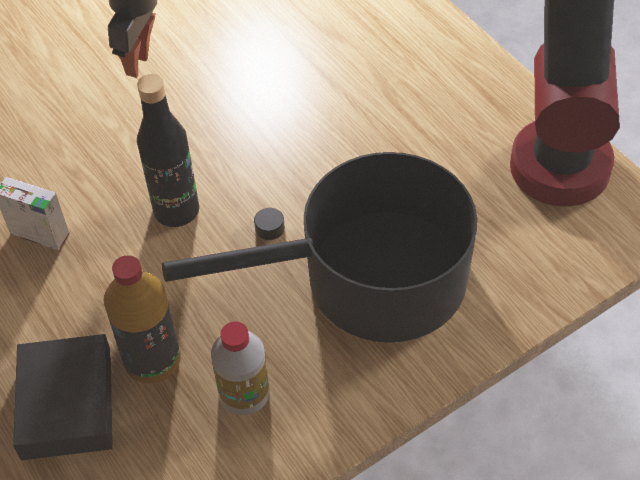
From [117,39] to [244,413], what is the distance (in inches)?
17.87

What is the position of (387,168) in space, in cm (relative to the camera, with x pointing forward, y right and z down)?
(143.7, 8.2, -8.7)

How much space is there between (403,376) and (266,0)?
2.175 ft

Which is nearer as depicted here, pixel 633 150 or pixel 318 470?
pixel 318 470

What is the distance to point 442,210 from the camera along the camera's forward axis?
145.5cm

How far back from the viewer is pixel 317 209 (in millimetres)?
1418

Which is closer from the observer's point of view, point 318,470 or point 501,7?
point 318,470

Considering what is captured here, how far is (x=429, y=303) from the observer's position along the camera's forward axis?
1.341m

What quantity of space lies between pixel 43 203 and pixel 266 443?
39.9 centimetres

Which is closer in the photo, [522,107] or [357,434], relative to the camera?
[357,434]

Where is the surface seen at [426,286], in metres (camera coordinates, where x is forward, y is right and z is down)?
(1.307, 0.118, 0.051)

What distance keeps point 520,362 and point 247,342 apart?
0.341 metres

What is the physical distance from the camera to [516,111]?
1.604 m

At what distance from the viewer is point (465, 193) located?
4.530 ft

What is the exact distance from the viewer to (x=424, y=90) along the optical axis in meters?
1.632

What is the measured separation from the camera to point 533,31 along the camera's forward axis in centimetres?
298.8

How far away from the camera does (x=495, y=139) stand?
1576 millimetres
